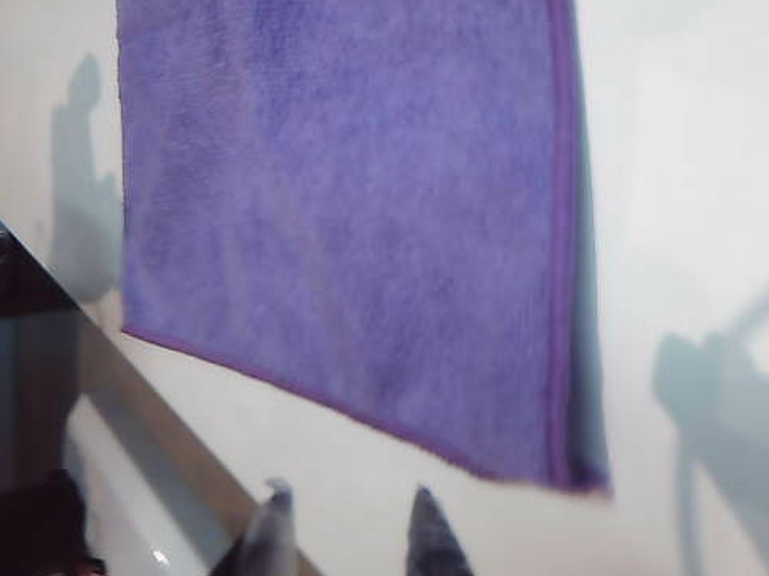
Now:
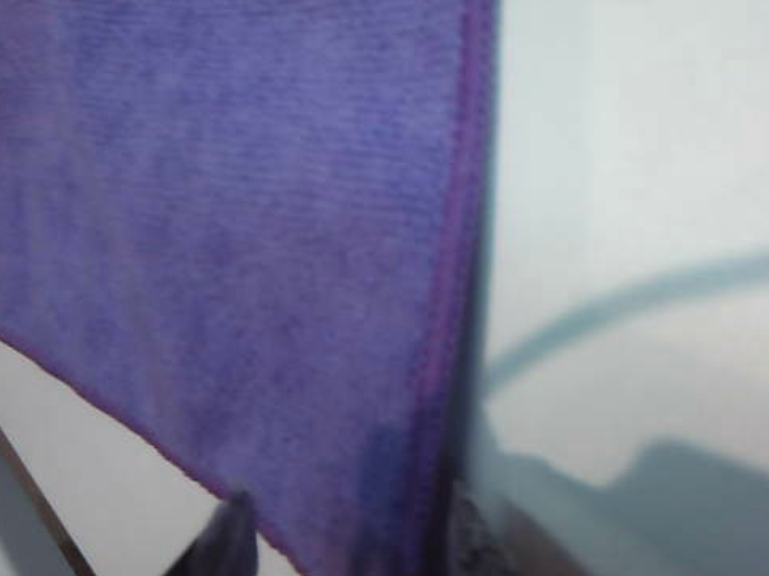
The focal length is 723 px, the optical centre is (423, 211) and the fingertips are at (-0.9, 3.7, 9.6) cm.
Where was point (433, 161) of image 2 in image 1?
[541, 137]
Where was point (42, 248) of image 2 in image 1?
[238, 276]
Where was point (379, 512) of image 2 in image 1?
[530, 401]
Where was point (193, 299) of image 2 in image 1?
[372, 278]
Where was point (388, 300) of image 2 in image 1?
[520, 244]
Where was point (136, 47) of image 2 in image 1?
[312, 101]
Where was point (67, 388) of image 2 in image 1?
[268, 386]
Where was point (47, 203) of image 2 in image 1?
[240, 239]
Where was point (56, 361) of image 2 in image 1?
[255, 364]
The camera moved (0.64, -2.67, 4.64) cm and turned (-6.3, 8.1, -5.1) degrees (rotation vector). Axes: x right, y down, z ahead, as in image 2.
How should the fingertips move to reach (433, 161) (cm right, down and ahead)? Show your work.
Match in image 1: (541, 137)
Lens distortion: small
Without the rotation = (541, 137) rotated by (6.3, -8.1, 5.1) degrees = (449, 63)
Parallax in y = 63 - 161 = -98 px
Pixels from centre = 63 - 211 = -148 px
Depth = (focal length · move down - pixels from centre · move ahead) / parallax = (723 · (-2.67) - (-148) · 4.64) / (-98) = (-1930.41 - (-686.72)) / (-98) = -1243.69 / (-98) = 12.7 cm
Right of the camera = (x - centre x) · depth / focal length = (433 - 423) · 12.7 / 723 = 0.2 cm
Down from the camera = (y - centre y) · depth / focal length = (161 - 211) · 12.7 / 723 = -0.9 cm
Offset = (right, down, depth) - fingertips = (0.2, -0.9, 12.7) - (-0.9, 3.7, 9.6) = (1.1, -4.6, 3.1) cm
Between the fingers? no
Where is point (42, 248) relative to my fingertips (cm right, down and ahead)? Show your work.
Match in image 1: (238, 276)
Lens distortion: small
Without the rotation = (238, 276) rotated by (6.3, -8.1, 5.1) degrees = (123, 175)
Parallax in x = 123 - 42 = 81 px
Pixels from centre = 123 - 423 = -300 px
Depth = (focal length · move right - pixels from centre · move ahead) / parallax = (723 · 0.64 - (-300) · 4.64) / 81 = (462.72 - (-1392)) / 81 = 1854.72 / 81 = 22.9 cm
Right of the camera = (x - centre x) · depth / focal length = (42 - 423) · 22.9 / 723 = -12.1 cm
Down from the camera = (y - centre y) · depth / focal length = (248 - 211) · 22.9 / 723 = 1.2 cm
Offset = (right, down, depth) - fingertips = (-12.1, 1.2, 22.9) - (-0.9, 3.7, 9.6) = (-11.2, -2.5, 13.3) cm
Between the fingers? no
